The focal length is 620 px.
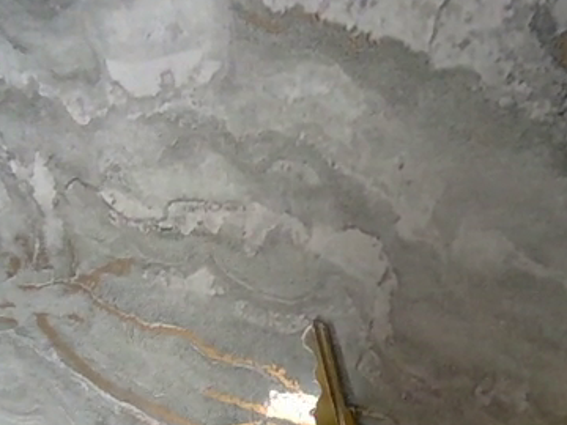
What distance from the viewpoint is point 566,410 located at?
77 mm

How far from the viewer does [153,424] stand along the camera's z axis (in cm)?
11.6

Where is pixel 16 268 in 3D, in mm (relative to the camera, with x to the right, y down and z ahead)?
(-51, 11, 126)

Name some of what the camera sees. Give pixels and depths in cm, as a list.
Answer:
- small brass key (329, 408): 9.5 cm

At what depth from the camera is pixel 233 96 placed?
0.09 m

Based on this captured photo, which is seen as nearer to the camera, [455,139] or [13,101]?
[455,139]

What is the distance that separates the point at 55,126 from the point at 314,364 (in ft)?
0.20

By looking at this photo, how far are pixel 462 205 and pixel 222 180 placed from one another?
38mm

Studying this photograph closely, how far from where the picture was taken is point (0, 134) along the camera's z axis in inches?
4.73

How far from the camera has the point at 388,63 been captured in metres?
0.08

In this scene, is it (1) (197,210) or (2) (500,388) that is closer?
(2) (500,388)

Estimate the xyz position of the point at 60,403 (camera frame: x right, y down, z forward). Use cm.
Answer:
(-4.5, 3.9, 12.9)

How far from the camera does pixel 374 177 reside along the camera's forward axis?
0.278 feet

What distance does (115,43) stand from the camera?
10.3cm

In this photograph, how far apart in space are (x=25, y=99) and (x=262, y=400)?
6.6 cm

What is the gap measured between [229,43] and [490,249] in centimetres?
4.7

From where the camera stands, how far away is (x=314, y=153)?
0.291ft
